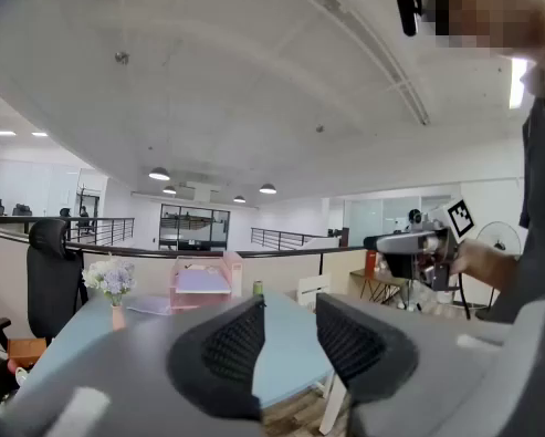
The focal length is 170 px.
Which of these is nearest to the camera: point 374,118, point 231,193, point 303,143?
point 374,118

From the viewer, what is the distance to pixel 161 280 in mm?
892

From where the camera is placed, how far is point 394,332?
52mm

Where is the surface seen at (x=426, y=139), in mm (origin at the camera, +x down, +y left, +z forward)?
(-1678, -3223, 2430)

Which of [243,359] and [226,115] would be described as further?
[226,115]

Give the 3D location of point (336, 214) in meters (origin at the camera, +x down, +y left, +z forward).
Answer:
(-0.154, -2.297, 5.647)

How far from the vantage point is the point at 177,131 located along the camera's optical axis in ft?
12.406

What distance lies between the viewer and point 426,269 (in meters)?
0.210

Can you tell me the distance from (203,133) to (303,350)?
484.2 centimetres

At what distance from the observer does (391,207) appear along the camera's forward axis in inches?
175.13

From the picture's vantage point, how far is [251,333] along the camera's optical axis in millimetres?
93

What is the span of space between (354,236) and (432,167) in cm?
338.9

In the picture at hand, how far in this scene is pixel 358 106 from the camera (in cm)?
268.4

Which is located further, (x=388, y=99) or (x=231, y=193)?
(x=231, y=193)

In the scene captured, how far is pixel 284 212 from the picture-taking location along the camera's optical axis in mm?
6736

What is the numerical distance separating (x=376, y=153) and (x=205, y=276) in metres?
4.373

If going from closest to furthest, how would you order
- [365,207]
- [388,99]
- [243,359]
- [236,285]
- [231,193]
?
[243,359] → [236,285] → [388,99] → [365,207] → [231,193]

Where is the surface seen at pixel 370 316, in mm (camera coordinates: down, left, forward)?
(51, -48, 68)

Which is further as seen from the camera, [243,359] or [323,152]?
[323,152]

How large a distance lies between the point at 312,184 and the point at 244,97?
3.237 meters

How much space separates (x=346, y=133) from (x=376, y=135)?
77.1cm

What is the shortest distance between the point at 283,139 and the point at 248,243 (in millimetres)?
4956

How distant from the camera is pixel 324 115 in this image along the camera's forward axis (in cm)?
319.1
